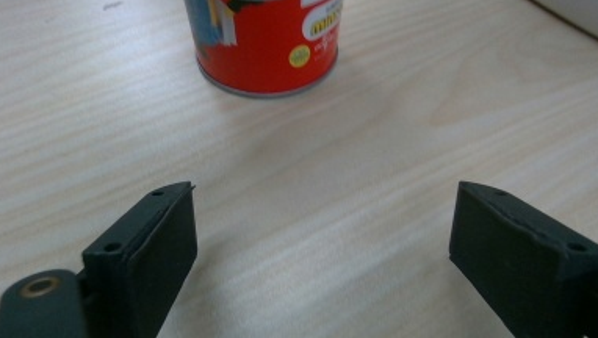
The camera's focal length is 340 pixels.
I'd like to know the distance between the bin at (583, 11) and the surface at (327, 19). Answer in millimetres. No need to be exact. 147 mm
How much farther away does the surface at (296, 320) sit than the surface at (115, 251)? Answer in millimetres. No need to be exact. 40 mm
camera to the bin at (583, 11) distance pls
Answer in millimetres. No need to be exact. 180 mm
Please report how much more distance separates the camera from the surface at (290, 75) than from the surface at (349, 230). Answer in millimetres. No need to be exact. 23 mm
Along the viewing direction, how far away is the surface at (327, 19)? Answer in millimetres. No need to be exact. 132 mm
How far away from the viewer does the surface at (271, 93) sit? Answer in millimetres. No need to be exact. 148 mm
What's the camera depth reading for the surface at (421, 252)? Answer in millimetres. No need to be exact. 116 mm
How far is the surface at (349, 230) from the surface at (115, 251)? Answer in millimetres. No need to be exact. 77 mm
